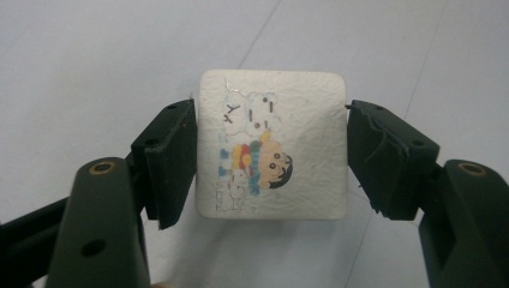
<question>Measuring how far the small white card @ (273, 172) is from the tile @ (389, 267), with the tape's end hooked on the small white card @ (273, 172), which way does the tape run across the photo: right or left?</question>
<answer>Right.</answer>
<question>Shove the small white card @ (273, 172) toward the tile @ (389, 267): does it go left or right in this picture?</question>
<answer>Right.</answer>
